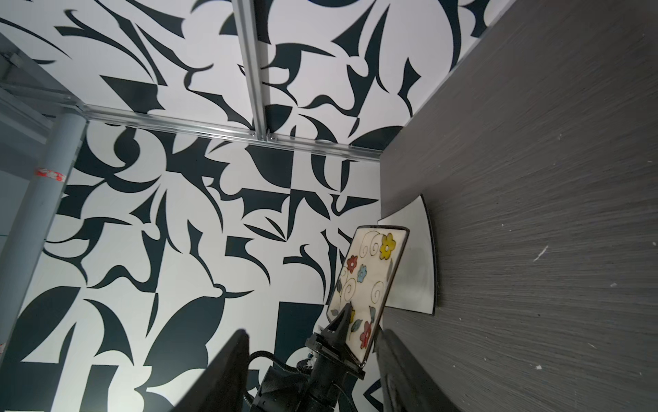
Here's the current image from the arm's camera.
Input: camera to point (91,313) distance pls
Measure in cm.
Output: About 59.4 cm
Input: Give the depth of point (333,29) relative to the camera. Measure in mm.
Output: About 434 mm
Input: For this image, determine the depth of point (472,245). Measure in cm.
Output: About 35.9 cm
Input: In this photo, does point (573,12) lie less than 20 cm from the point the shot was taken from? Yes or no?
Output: No
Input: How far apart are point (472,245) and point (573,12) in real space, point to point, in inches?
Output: About 11.0 in
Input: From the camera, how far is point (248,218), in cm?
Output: About 71.4 cm
